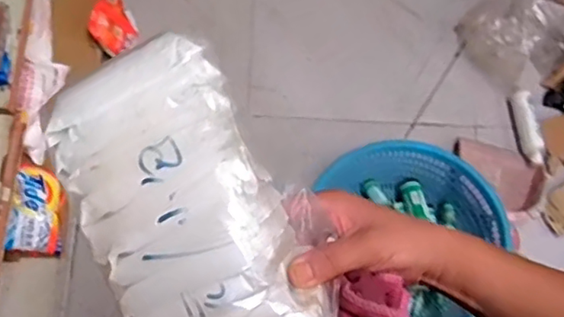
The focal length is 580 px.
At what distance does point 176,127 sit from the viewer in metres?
0.36

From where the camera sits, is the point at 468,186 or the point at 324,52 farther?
the point at 324,52

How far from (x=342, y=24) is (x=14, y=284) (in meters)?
1.06

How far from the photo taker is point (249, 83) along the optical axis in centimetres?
150.2

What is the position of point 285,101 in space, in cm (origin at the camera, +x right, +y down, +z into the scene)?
(0.6, -14.4, 150.3)

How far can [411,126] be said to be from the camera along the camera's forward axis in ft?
5.11

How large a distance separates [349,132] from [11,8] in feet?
2.76

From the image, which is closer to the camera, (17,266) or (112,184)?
(112,184)

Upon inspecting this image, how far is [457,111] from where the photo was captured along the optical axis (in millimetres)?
1548

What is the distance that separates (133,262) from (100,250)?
0.03 metres

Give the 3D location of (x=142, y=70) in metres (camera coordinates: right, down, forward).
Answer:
(-0.090, -0.056, 0.369)

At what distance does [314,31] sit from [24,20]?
0.78 metres

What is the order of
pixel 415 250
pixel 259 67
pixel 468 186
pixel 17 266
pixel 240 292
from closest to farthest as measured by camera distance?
pixel 240 292 → pixel 415 250 → pixel 17 266 → pixel 468 186 → pixel 259 67

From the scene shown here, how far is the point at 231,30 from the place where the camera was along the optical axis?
155.4 centimetres

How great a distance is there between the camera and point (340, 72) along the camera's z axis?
1592 mm

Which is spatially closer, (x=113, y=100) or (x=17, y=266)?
(x=113, y=100)

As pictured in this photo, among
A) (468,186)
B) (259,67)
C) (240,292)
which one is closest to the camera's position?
(240,292)

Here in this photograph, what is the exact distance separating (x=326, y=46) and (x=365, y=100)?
18.2cm

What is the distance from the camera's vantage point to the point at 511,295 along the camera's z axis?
40.2 centimetres

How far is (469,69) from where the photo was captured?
5.007 ft

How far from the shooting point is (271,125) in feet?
4.96

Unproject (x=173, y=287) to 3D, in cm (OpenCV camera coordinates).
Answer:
(-6.7, 7.9, 34.5)

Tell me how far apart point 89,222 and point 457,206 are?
3.789 ft
